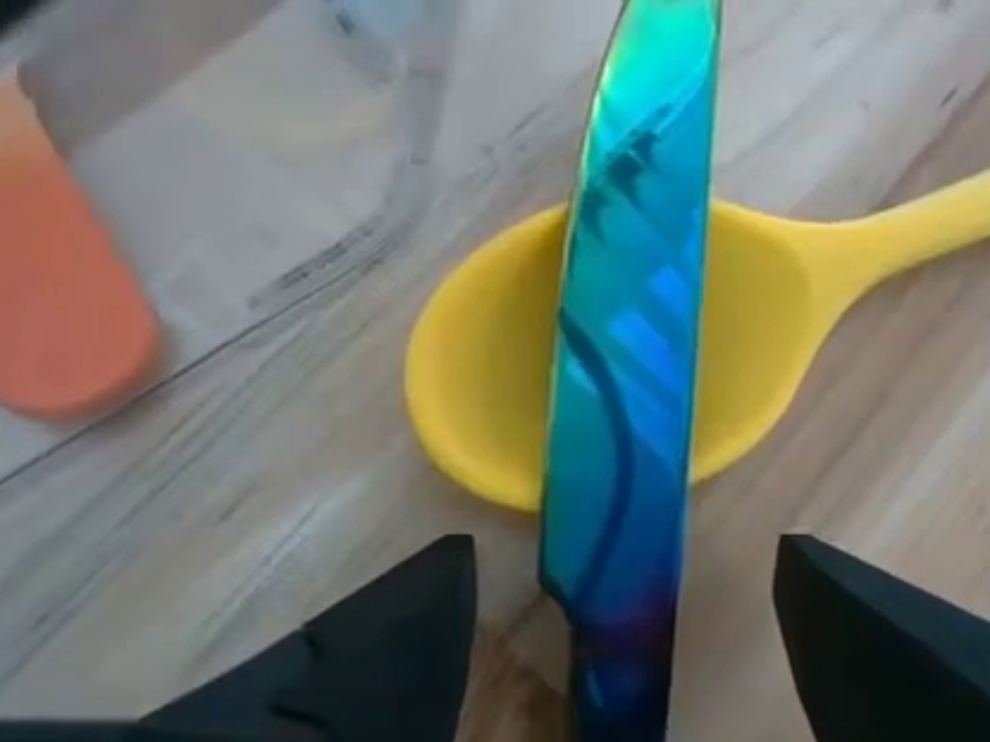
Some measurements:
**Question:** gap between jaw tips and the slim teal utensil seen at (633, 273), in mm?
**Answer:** Close to 45 millimeters.

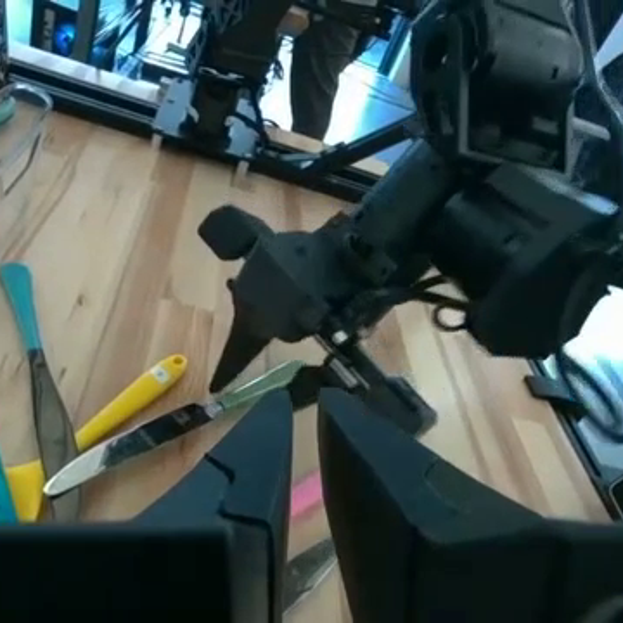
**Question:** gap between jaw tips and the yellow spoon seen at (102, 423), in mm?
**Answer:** Close to 244 millimeters.

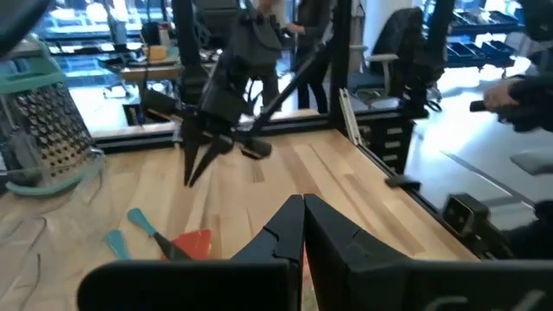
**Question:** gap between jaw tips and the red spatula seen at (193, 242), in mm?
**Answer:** Close to 301 millimeters.

